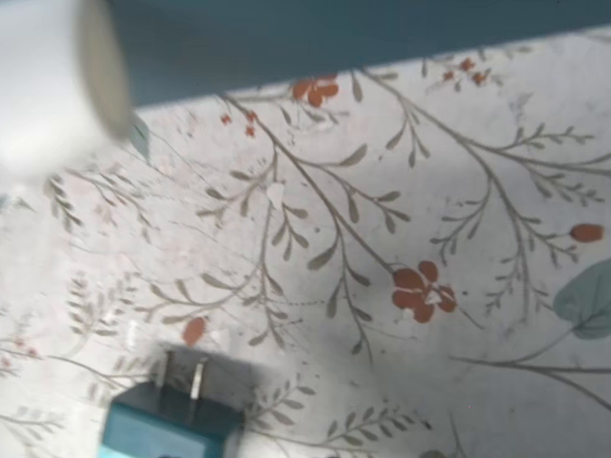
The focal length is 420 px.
Question: Distance of pixel (451, 393) from the lens? Tell me briefly.
Answer: 137 mm or so.

Question: Determine whether pixel (139, 424) or pixel (496, 91) is closer to the camera. Tell me briefly.
Answer: The closer one is pixel (139, 424).

Question: Work out how far pixel (194, 124) is from the camera's viewpoint. Tell me briefly.
Answer: It's 158 mm away.

Question: Which is at less depth: pixel (108, 262) or pixel (504, 406)? Tell me briefly.
Answer: It looks like pixel (504, 406) is nearer.

Question: Tell me the distance from the viewpoint to pixel (325, 393). Tell me briefly.
Answer: 142 mm or so.

Question: How far is it from pixel (108, 262) over to pixel (139, 424)? Tell me briefly.
Answer: Looks like 63 mm.

